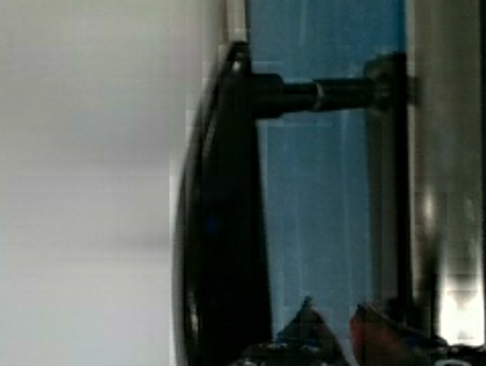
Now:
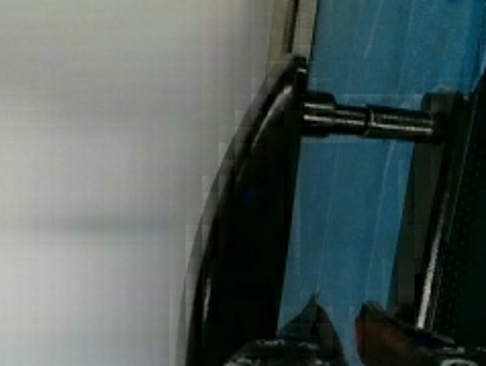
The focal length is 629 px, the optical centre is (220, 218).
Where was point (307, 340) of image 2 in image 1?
on the gripper
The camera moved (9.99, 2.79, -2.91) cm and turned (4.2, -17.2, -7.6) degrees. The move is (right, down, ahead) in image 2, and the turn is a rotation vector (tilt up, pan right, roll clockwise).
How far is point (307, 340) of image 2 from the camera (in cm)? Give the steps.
Match in image 1: it moves with the camera, so can't triangulate
Depth ≈ 14.1 cm
